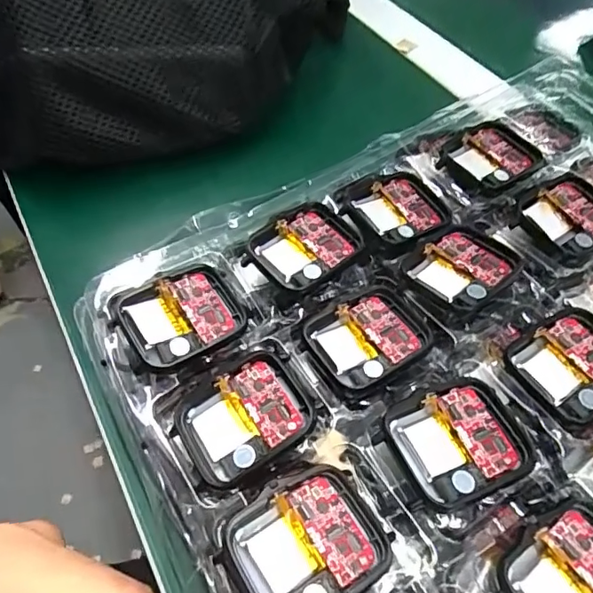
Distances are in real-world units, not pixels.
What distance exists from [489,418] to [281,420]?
0.071 m

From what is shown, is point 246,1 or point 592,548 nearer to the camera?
point 592,548

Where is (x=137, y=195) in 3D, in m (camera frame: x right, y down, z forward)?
(-0.104, -0.066, 0.342)

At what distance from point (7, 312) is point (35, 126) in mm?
908

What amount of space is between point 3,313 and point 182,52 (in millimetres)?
963

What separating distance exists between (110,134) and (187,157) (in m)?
0.048

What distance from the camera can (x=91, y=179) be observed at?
1.072ft

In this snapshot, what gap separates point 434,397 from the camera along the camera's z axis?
0.590 ft

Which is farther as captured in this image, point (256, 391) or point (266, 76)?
point (266, 76)

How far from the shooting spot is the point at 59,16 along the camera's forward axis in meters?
0.274

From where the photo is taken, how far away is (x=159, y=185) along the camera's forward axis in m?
0.343

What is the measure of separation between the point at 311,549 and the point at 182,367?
0.075 m

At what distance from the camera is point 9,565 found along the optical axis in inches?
5.85

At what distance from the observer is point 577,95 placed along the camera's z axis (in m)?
0.281

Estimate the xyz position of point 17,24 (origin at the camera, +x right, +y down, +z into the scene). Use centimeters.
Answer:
(-14.2, -13.9, 26.6)

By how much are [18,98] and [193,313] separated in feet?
0.612

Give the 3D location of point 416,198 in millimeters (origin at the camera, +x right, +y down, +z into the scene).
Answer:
(57, -46, 246)

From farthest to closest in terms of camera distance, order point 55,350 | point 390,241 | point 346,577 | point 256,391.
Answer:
point 55,350, point 390,241, point 256,391, point 346,577

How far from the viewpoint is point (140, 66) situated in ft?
0.943

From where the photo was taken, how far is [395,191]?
9.66 inches

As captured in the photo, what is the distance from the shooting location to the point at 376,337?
0.203 m

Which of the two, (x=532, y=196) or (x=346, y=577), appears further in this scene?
(x=532, y=196)

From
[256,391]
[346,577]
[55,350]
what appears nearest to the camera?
[346,577]
